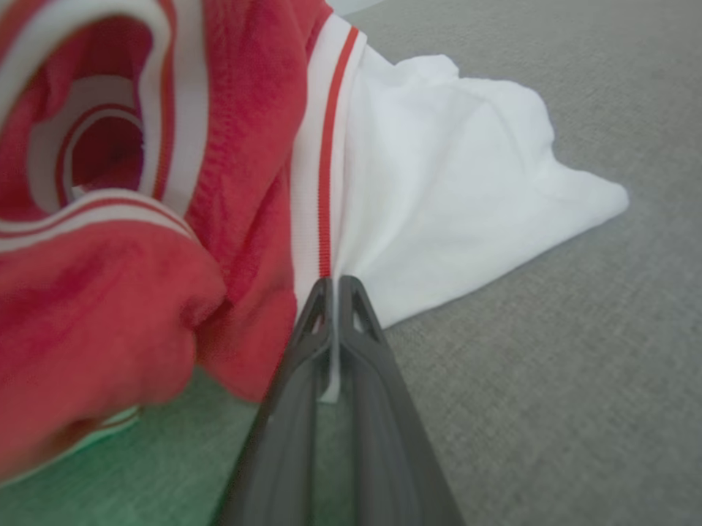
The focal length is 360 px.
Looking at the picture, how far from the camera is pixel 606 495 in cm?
7.3

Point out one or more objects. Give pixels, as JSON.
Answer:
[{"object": "garment", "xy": [104, 242]}]

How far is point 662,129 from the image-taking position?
14.9 cm

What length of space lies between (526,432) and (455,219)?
65 millimetres

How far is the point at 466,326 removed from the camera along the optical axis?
93 millimetres

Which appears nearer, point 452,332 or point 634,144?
point 452,332

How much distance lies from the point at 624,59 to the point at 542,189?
0.405 ft

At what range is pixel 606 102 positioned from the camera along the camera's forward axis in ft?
0.522

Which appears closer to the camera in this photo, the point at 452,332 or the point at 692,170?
the point at 452,332

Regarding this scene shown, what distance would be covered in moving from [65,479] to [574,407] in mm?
118

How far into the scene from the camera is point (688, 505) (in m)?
0.072

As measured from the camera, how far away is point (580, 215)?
0.120 m

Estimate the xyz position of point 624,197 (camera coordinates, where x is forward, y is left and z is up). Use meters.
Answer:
(0.123, -0.093, 0.022)

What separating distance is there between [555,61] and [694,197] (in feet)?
0.319

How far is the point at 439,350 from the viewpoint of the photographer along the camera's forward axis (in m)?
0.089

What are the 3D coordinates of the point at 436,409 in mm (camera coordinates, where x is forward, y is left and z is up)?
(81, -20, -34)

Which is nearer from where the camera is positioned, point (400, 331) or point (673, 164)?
point (400, 331)

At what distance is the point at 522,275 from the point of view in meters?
0.104
